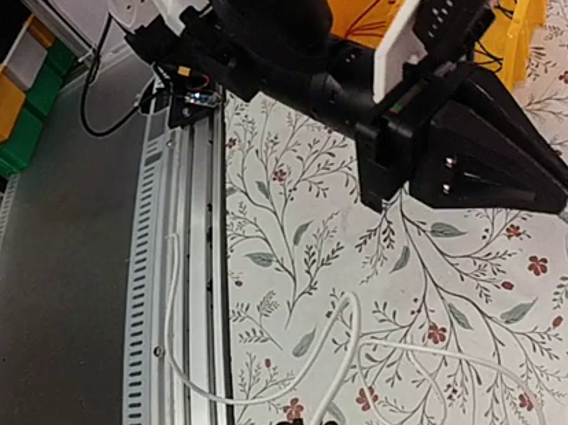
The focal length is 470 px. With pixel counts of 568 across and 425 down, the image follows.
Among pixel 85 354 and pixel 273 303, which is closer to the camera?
pixel 273 303

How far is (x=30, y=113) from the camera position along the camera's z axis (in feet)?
2.594

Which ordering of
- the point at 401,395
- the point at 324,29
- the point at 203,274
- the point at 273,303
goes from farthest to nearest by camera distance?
the point at 203,274 → the point at 273,303 → the point at 401,395 → the point at 324,29

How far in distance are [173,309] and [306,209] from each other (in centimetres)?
17.1

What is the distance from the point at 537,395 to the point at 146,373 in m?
0.359

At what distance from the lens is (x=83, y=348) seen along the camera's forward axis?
1.645 feet

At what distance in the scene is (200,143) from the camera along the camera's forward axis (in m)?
0.574

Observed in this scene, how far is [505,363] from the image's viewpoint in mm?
304

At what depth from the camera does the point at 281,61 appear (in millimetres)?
251

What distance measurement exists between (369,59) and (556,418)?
273 millimetres

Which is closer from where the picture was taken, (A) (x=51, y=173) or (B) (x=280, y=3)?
(B) (x=280, y=3)

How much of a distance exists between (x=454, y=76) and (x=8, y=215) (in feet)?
2.554

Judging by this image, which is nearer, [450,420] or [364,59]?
[364,59]

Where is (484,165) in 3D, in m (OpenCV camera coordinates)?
(0.101, -0.023, 0.219)

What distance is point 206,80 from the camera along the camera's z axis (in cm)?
59.0

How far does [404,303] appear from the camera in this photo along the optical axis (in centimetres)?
36.4

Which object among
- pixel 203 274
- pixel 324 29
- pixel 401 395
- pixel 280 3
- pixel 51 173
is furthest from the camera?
pixel 51 173

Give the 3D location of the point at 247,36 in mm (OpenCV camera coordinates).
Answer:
(-20, -93, 236)

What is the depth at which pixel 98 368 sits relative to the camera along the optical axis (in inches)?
18.80

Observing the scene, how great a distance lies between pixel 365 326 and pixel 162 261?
9.65 inches

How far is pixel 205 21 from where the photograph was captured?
0.298 meters

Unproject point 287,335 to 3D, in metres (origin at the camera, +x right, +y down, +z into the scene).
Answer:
(0.003, 0.107, 0.398)

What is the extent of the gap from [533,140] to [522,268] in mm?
159
